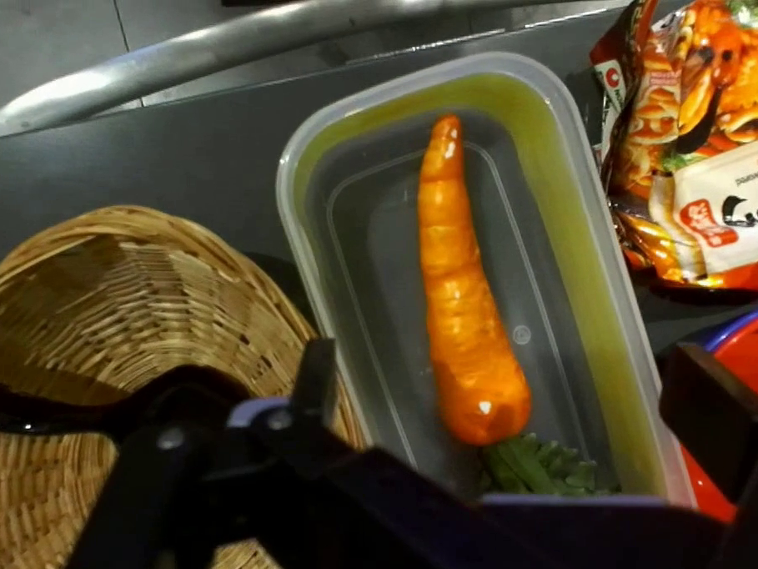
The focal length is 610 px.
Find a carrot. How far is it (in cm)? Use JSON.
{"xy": [484, 390], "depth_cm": 25.4}
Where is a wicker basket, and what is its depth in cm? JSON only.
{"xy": [124, 297], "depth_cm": 25.0}
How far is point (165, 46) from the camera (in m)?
0.343
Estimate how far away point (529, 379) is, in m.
0.297
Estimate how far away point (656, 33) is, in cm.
24.4
